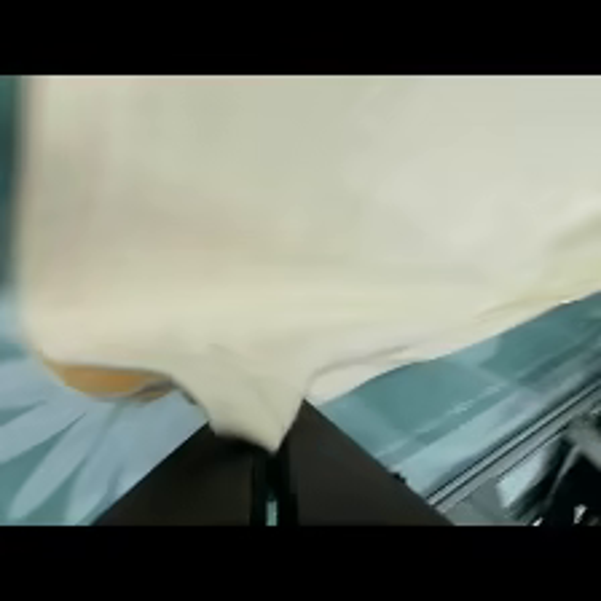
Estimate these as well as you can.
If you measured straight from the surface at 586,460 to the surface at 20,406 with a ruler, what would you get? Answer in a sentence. The distance is about 562mm.
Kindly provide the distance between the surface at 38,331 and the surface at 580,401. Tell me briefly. Estimated: 497mm.
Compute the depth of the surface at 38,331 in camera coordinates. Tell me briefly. Roughly 181mm from the viewpoint.
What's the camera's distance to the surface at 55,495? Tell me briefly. 208mm from the camera.
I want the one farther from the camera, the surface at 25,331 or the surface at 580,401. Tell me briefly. The surface at 580,401, by depth.
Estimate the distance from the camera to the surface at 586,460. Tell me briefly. Estimated at 601mm.
